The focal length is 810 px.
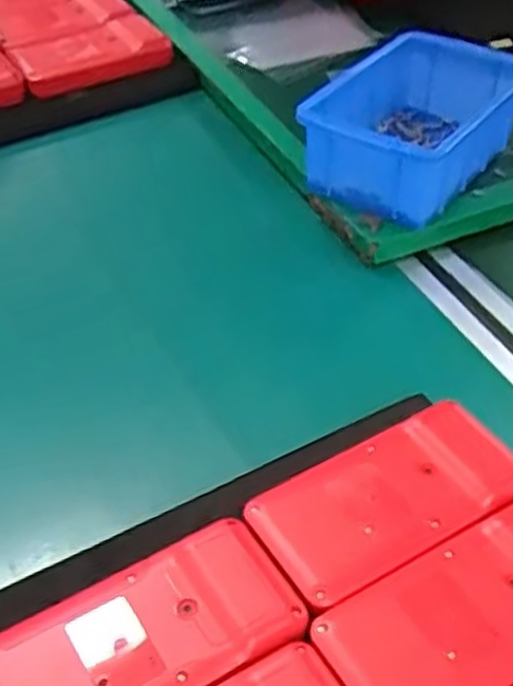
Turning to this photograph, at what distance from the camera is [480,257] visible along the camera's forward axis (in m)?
0.52

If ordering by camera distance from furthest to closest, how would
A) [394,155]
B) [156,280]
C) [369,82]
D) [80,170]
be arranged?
[156,280]
[80,170]
[369,82]
[394,155]

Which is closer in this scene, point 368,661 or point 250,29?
point 368,661

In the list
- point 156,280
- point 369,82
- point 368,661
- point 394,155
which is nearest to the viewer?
point 368,661

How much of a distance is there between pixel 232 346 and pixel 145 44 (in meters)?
0.25

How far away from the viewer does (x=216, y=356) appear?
2.505 feet

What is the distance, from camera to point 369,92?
583 mm

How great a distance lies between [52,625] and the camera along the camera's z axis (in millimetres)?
306

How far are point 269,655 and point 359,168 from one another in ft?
1.04

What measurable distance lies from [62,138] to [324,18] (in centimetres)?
25.7

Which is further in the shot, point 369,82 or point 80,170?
point 80,170

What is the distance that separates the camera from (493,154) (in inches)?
22.31

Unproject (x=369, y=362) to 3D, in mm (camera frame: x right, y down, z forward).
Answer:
(108, 20, 767)

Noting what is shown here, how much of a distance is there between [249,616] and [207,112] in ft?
1.47

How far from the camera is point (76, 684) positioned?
0.29m

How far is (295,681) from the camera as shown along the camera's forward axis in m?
0.28

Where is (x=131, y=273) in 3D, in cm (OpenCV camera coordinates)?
(-10.5, -5.6, 71.1)

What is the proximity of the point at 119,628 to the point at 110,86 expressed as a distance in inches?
19.47

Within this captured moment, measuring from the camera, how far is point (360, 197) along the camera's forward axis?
525mm

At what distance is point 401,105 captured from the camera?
60.5 centimetres

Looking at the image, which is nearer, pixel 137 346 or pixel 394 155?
pixel 394 155

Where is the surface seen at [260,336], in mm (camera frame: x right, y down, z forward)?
(4, -4, 763)
